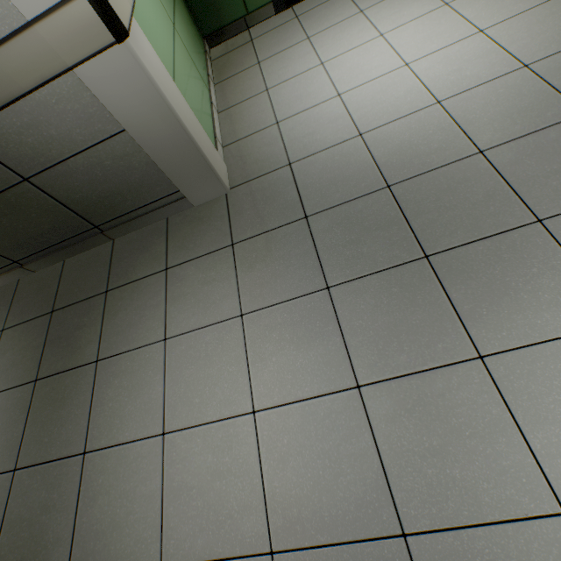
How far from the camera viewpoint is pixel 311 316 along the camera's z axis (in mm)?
1436

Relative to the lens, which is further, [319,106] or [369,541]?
[319,106]

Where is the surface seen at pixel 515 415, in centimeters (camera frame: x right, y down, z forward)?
(86, 49, 102)

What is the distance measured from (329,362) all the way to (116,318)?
1438 mm

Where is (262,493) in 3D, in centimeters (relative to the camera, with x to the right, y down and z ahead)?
(-8, 89, 117)

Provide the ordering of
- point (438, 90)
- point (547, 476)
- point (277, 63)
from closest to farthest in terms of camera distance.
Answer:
point (547, 476) < point (438, 90) < point (277, 63)

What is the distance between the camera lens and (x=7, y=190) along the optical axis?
174 cm

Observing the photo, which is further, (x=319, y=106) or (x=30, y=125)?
(x=319, y=106)

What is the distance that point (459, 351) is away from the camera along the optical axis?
1.16m

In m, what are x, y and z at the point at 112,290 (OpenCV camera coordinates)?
(-1.19, 0.07, 1.99)

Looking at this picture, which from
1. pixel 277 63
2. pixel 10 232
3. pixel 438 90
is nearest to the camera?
pixel 438 90

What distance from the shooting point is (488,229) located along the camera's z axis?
1.34m

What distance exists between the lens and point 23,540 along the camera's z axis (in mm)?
1417

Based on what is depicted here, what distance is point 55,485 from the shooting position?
58.6 inches

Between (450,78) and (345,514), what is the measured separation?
8.15 ft

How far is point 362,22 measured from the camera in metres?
2.43

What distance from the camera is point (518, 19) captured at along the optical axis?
1.86 m

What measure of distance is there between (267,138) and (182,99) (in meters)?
0.69

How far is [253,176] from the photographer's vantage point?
79.9 inches

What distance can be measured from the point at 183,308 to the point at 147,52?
4.45 ft

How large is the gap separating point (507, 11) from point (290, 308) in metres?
2.53

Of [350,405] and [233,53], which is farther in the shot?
[233,53]

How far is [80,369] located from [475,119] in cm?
283
